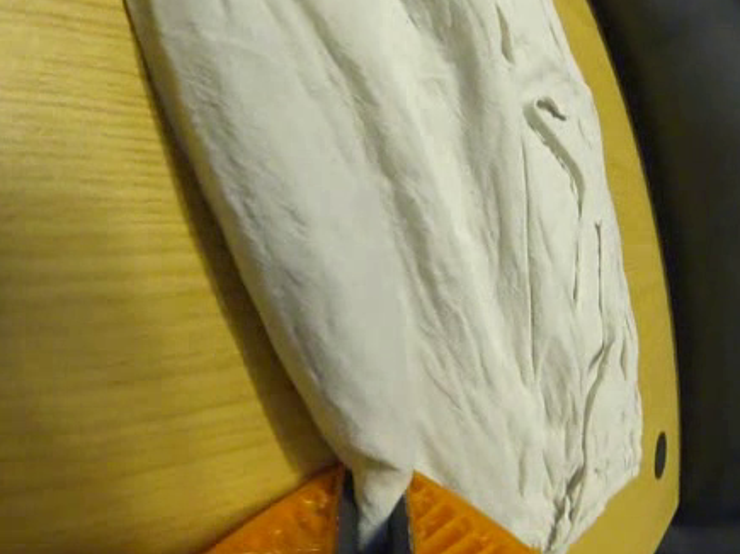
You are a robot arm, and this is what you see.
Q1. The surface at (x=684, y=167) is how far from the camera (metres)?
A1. 0.564 meters.

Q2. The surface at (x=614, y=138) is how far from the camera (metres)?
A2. 0.485 meters.

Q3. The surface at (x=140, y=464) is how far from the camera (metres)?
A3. 0.088 meters.

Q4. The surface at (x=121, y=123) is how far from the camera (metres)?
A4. 0.092 meters.

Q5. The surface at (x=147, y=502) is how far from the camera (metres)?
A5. 0.088 meters.

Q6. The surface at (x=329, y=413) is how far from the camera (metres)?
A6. 0.118 meters.

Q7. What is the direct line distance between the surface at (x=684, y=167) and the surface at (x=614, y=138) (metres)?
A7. 0.157 meters.

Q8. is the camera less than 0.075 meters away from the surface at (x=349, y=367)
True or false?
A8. False.

